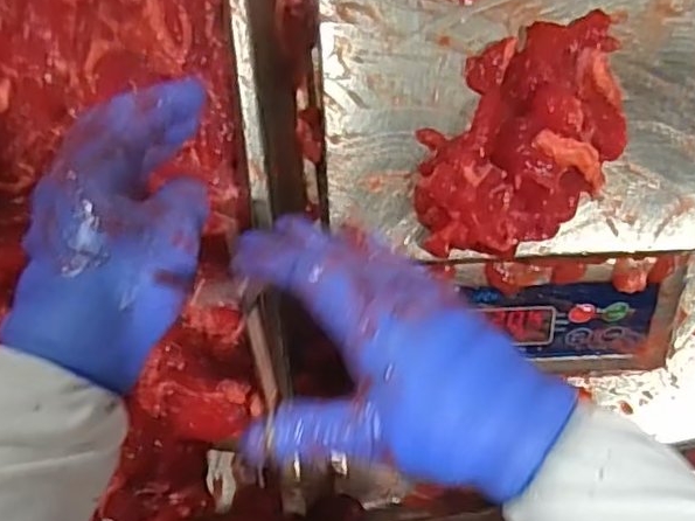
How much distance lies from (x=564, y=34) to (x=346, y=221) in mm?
160

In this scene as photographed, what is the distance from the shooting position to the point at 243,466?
52.5 cm

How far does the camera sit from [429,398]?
32.3 centimetres

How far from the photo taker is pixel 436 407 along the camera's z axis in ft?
1.06

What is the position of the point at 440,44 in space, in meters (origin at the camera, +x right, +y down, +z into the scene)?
(0.056, -0.124, 0.429)

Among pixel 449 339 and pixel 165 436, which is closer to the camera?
pixel 449 339

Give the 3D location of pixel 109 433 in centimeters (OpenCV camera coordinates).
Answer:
(-10.9, 8.1, 34.2)

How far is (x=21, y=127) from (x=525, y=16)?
1.122ft

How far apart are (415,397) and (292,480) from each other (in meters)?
0.17

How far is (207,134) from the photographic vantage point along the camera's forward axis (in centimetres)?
52.0

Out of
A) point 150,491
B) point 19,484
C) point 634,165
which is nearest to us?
point 19,484

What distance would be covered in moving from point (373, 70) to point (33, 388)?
247 millimetres

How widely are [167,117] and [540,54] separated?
20.1cm

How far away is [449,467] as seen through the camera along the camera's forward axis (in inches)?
12.59

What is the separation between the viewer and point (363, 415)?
0.33 m

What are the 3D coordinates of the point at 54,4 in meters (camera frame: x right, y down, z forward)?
(-0.192, -0.168, 0.530)

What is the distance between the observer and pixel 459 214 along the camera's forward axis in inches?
15.20

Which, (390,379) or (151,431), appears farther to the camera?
(151,431)

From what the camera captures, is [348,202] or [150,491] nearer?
[348,202]

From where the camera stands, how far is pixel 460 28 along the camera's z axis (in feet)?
1.41

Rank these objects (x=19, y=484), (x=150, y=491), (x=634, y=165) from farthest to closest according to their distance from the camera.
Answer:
(x=150, y=491) > (x=634, y=165) > (x=19, y=484)

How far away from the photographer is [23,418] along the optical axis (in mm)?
312
